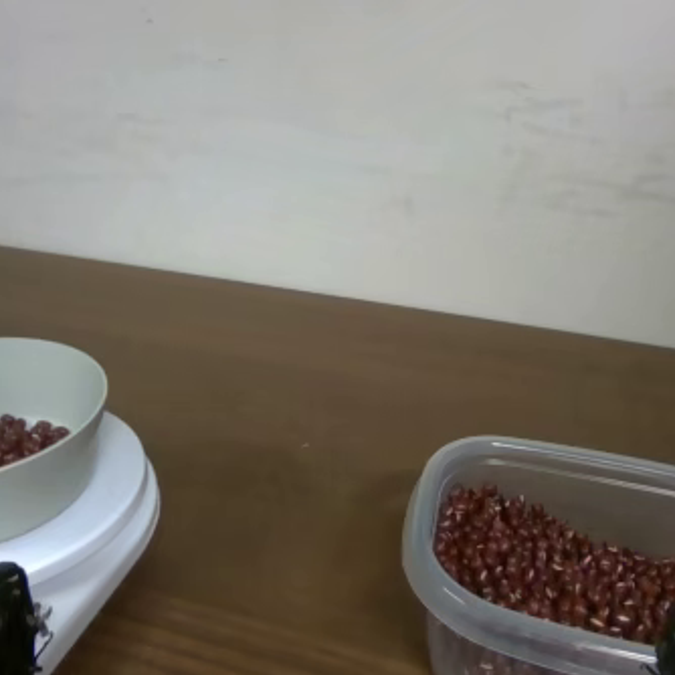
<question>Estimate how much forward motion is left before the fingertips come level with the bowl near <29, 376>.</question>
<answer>About 23.4 cm.</answer>
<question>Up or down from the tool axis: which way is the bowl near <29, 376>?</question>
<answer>Down.</answer>
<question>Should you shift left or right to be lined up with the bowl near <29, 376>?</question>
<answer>Left.</answer>
